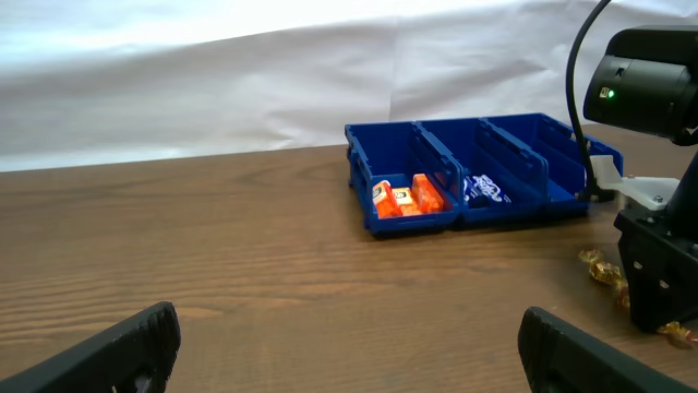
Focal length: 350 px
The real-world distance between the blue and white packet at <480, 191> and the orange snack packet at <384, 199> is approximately 11.8 centimetres.
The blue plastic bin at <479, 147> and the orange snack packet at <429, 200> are 15.2 centimetres apart.
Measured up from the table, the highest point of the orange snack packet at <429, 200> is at 4.2 centimetres.
